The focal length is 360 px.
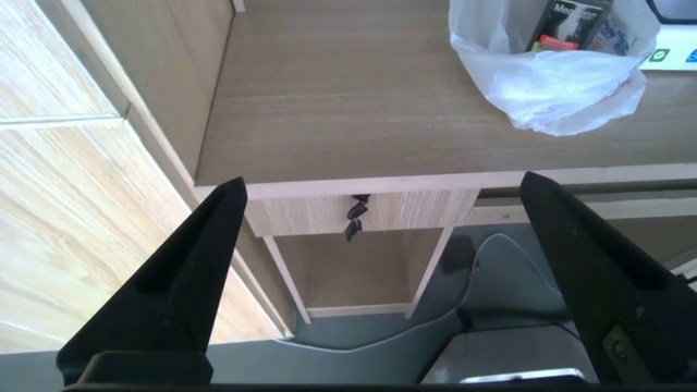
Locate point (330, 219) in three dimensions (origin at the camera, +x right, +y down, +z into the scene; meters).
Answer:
(-0.024, 0.017, 0.467)

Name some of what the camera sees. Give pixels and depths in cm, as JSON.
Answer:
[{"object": "bag", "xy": [555, 65], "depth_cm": 34.8}]

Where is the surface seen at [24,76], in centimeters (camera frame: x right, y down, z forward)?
(-21.4, -8.6, 23.6)

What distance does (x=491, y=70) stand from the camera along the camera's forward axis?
387mm

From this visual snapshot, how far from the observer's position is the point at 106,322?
0.240 ft

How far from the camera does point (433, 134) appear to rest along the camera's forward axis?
0.41m

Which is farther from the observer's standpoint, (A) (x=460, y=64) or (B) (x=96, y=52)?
(A) (x=460, y=64)

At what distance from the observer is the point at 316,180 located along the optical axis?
0.37 meters

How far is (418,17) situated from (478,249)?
0.76 m

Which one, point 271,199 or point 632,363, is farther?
point 271,199

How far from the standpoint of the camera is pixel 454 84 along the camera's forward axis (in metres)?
0.45

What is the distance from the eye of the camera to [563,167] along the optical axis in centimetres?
38.4

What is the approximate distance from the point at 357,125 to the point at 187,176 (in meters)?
0.19

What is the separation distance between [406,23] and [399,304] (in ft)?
2.10

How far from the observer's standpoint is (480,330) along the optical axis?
0.97 m

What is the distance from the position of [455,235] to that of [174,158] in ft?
3.08

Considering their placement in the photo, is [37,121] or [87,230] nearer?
[37,121]

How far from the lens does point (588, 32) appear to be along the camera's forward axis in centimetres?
40.7
